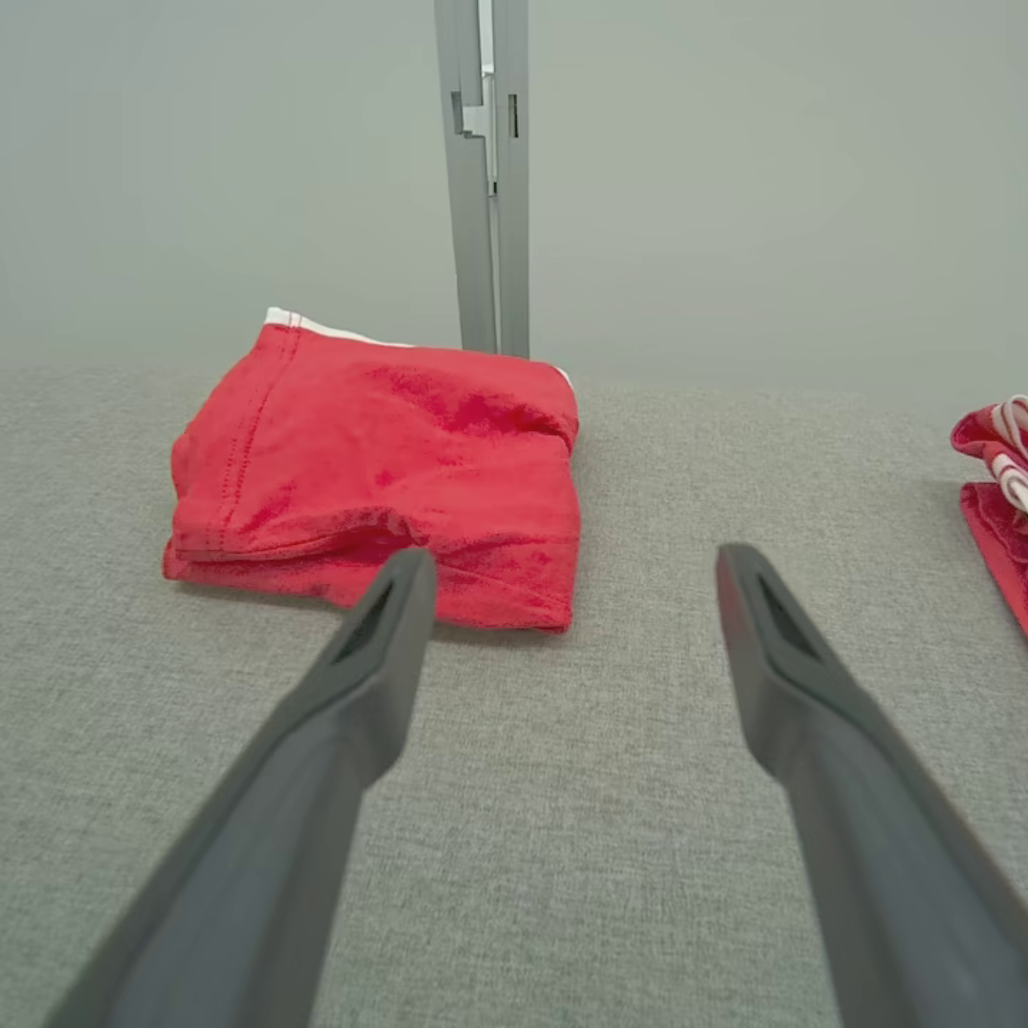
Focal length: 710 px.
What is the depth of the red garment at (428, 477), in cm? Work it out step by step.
Actual size ≈ 15.8 cm
Edge pixels: (180, 437), (578, 501)
Size in pixels = sqrt((578 - 180)^2 + (501 - 437)^2) = 403 px
Depth = focal length * actual size / size in pixels = 710 * 15.8 / 403 = 27.8 cm
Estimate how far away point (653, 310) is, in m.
0.728
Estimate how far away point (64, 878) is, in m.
0.183
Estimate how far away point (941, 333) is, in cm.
69.6
